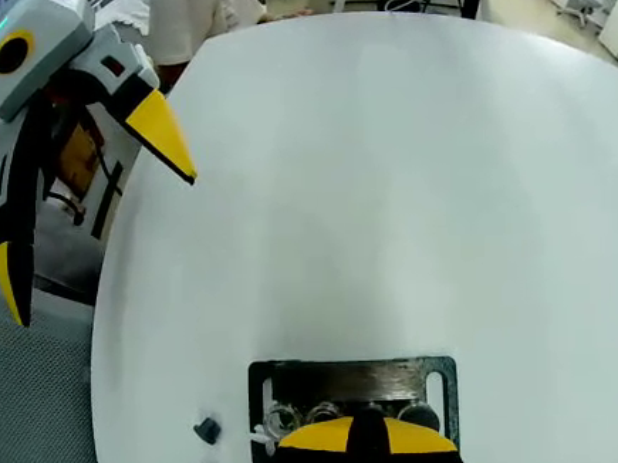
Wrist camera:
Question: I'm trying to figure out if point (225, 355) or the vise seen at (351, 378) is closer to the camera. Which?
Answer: vise seen at (351, 378)

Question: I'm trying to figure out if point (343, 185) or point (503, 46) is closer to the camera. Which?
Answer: point (343, 185)

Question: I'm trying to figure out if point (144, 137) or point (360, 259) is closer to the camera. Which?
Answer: point (144, 137)

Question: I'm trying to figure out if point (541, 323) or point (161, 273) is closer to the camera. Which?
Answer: point (541, 323)

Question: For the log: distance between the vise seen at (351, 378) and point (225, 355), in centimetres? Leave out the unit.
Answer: 10.5

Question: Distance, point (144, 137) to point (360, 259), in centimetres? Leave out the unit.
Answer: 16.0

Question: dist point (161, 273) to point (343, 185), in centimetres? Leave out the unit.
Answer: 17.3

